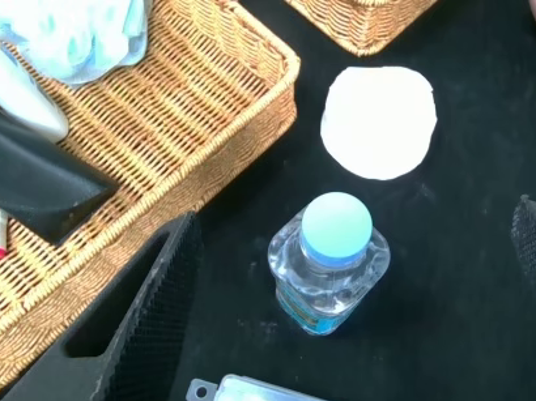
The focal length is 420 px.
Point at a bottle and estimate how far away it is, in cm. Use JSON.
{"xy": [328, 256], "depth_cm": 18.3}
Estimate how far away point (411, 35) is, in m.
0.434
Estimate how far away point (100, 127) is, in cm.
35.5
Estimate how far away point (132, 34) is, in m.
0.331
